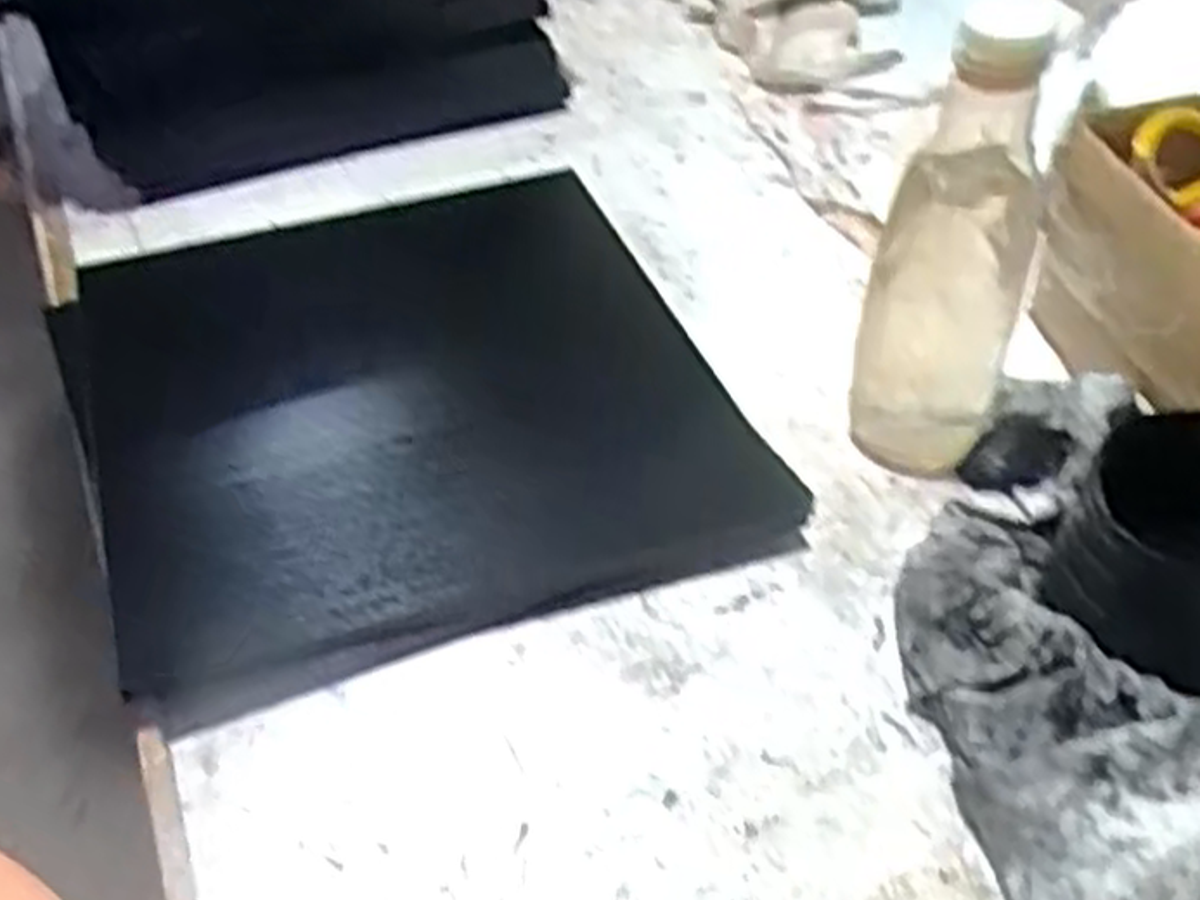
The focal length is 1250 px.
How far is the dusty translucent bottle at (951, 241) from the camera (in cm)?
61.0
